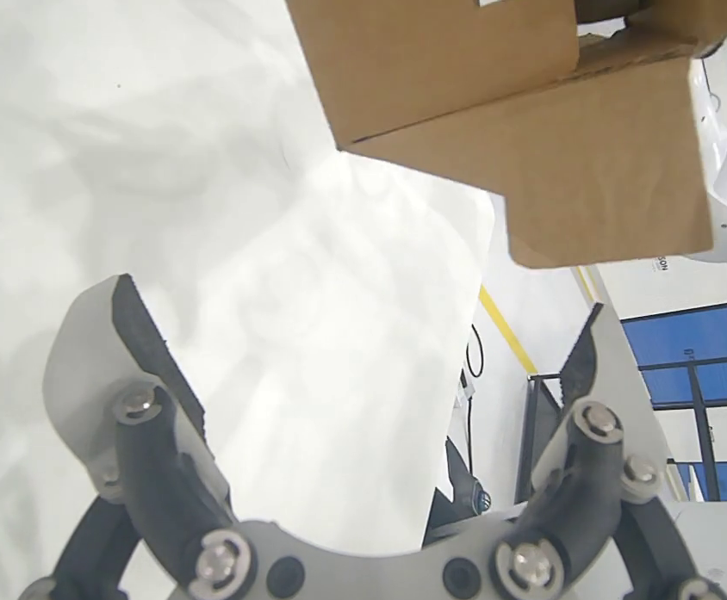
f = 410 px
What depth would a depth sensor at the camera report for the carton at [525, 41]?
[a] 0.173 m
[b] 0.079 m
b
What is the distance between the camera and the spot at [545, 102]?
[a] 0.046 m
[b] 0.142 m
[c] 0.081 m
c
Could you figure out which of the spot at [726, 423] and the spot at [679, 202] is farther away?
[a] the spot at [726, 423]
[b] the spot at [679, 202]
a
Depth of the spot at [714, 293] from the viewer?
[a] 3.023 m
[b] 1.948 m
a
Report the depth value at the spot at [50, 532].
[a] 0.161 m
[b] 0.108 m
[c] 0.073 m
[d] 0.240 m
a
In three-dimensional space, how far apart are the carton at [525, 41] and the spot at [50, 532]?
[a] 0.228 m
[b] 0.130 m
a
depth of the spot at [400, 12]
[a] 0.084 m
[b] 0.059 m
a
